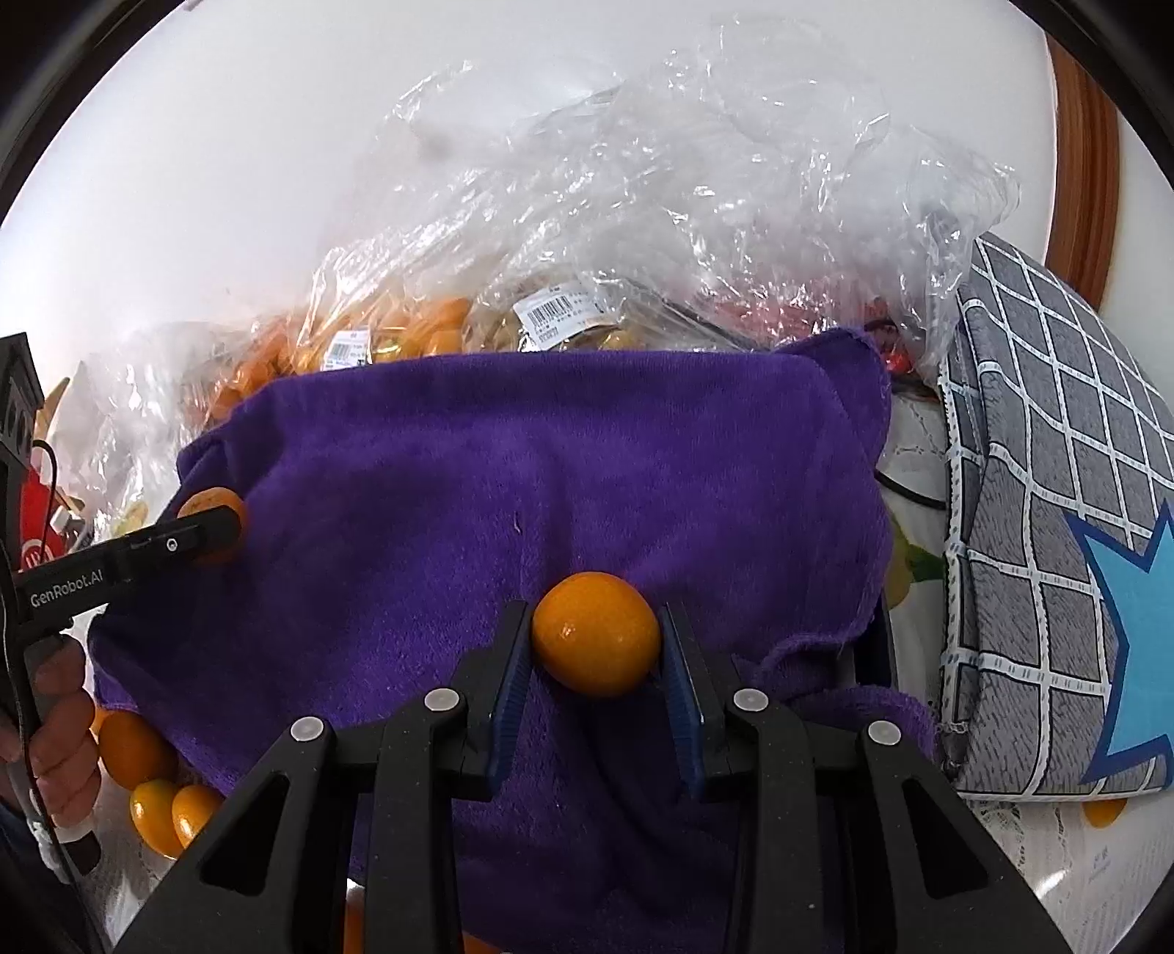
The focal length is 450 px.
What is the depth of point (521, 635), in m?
0.10
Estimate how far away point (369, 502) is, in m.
0.20
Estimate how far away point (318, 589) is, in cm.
16.3
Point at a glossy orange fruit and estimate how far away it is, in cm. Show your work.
Position in the image: (596, 635)
Endpoints: (550, 589), (642, 681)
Span in pixels = sqrt((642 - 550)^2 + (681 - 589)^2) = 130 px
Actual span ≈ 3.3 cm
Distance from the camera = focal length * actual span / span in pixels = 450 * 3.3 / 130 = 11.4 cm
